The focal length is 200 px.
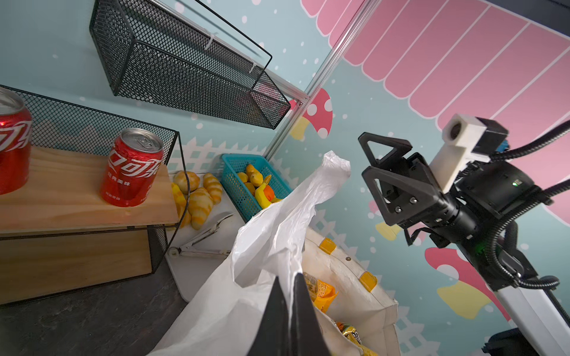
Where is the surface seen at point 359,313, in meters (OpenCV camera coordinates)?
(0.189, 0.354, 0.533)

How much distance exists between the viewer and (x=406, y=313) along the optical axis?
69.4 cm

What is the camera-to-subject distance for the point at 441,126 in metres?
0.628

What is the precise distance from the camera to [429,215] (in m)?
0.244

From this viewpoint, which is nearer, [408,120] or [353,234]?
[408,120]

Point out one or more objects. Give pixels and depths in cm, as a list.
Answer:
- cream tote (339,268): 54.1 cm

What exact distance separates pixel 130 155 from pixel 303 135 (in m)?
0.683

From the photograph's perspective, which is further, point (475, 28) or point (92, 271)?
point (475, 28)

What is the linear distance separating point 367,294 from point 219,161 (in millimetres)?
644

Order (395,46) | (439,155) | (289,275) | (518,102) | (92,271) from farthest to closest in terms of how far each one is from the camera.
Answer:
(395,46)
(518,102)
(92,271)
(439,155)
(289,275)

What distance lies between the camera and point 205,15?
1.418ft

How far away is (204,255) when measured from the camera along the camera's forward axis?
1.689ft

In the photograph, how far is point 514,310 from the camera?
291mm

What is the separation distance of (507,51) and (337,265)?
2.366ft

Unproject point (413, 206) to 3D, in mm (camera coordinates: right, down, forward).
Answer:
(148, 38, 235)

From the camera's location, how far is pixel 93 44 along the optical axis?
35.0 centimetres

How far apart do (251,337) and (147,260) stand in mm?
435

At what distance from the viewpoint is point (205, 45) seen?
0.439 m
